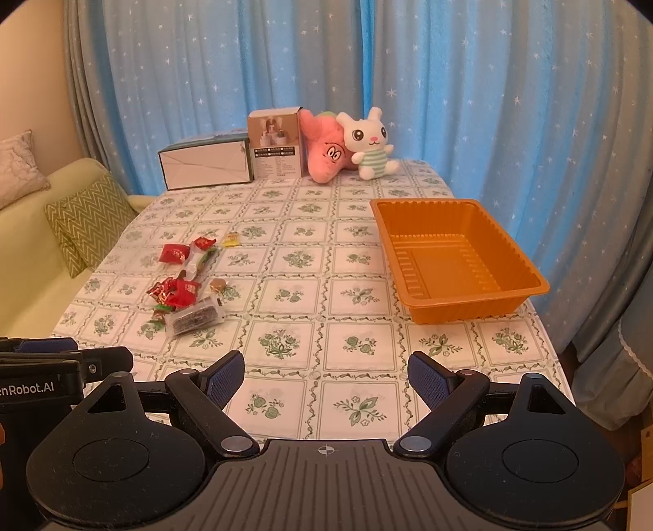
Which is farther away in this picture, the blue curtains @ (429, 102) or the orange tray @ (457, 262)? blue curtains
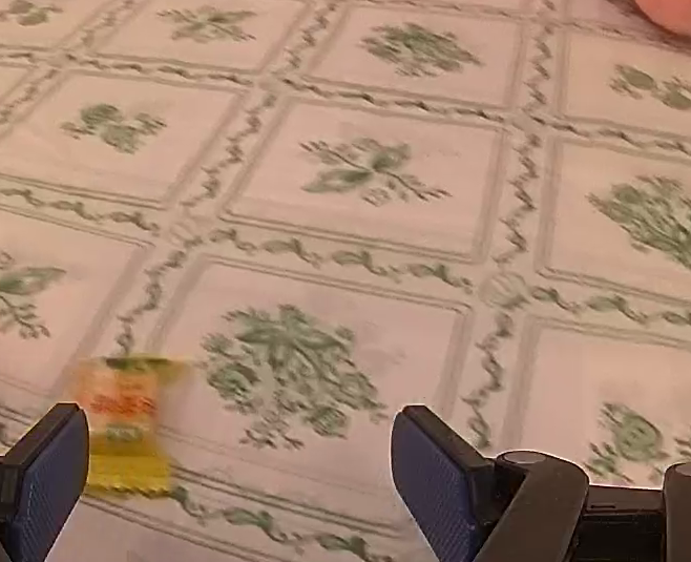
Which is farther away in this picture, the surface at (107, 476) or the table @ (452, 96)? table @ (452, 96)
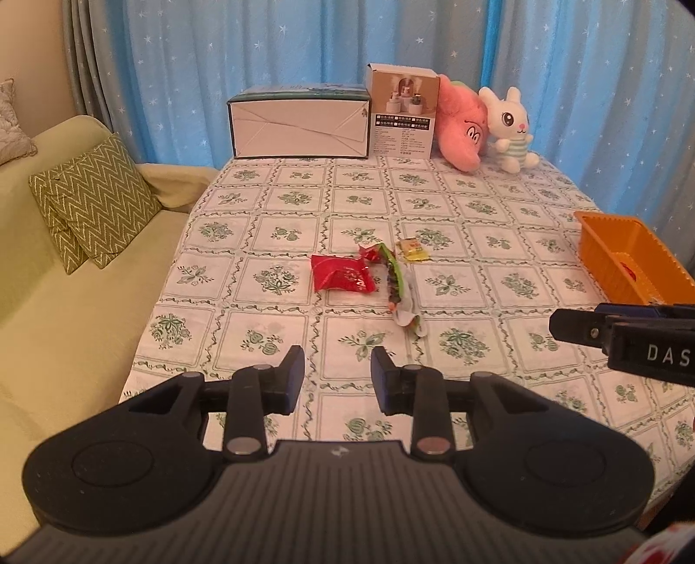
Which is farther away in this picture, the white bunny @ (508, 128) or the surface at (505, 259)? white bunny @ (508, 128)
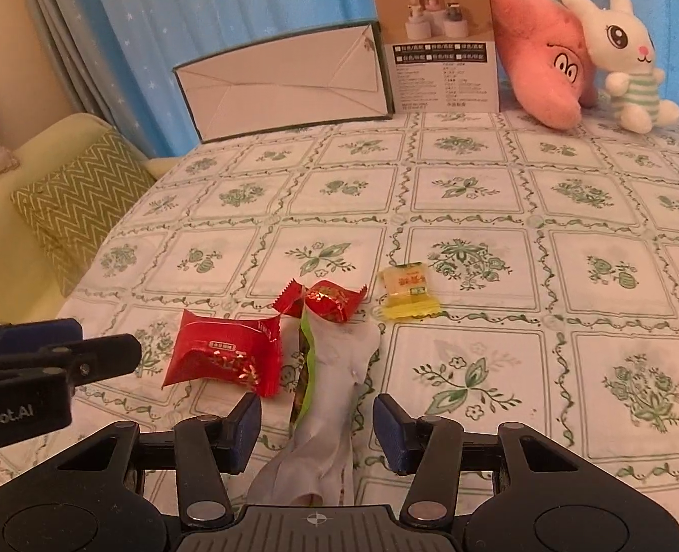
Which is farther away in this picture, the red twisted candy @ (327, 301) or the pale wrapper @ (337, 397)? red twisted candy
